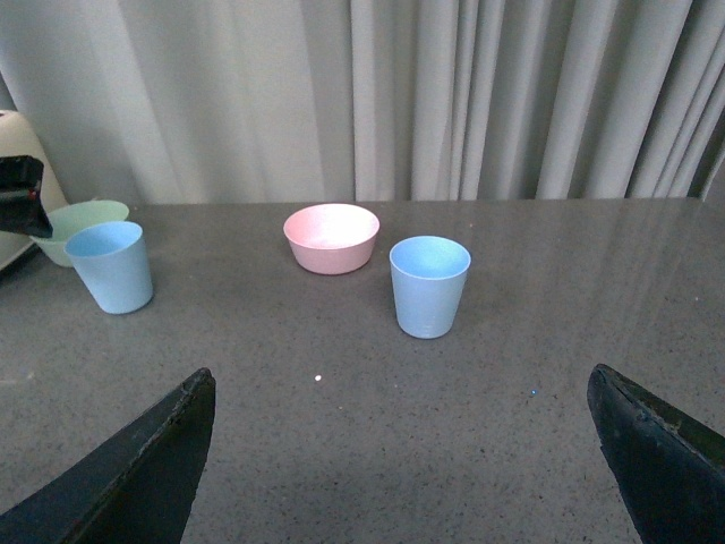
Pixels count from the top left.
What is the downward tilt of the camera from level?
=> 32°
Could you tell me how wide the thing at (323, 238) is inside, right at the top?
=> 11.8 cm
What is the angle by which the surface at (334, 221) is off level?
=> 56°
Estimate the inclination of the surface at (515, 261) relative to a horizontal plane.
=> 0°
